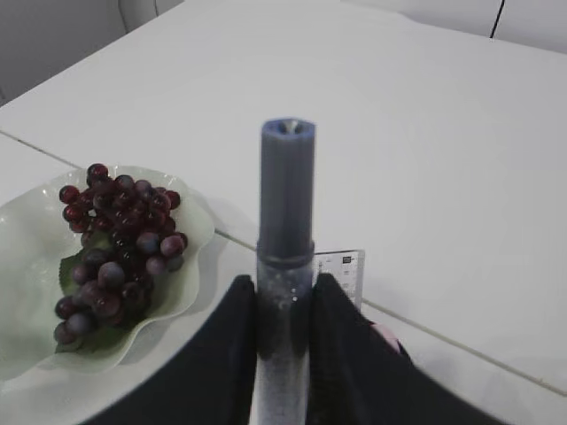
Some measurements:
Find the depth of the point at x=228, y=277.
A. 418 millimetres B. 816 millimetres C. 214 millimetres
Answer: A
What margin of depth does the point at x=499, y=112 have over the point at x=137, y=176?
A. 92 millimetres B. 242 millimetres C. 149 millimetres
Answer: C
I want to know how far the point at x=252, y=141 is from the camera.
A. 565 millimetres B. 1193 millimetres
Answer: A
